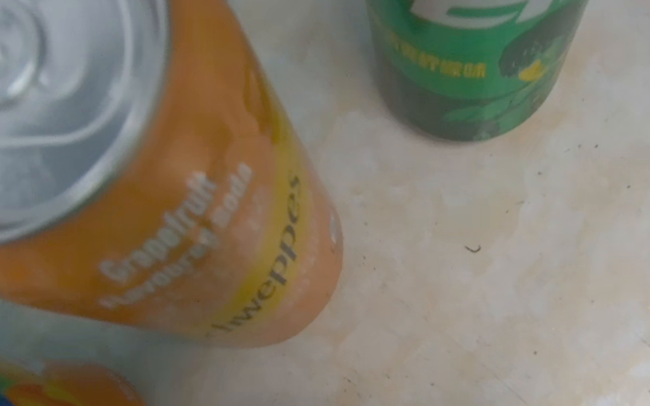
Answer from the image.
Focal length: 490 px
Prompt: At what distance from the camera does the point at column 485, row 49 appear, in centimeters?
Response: 12.9cm.

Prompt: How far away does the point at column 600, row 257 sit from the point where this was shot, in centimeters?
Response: 15.7cm.

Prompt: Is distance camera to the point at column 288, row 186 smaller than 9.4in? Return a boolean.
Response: True

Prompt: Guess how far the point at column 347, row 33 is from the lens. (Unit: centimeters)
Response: 19.7cm.

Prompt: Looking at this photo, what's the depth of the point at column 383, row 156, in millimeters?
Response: 181mm.

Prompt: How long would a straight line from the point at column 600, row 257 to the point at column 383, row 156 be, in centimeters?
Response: 8.1cm.

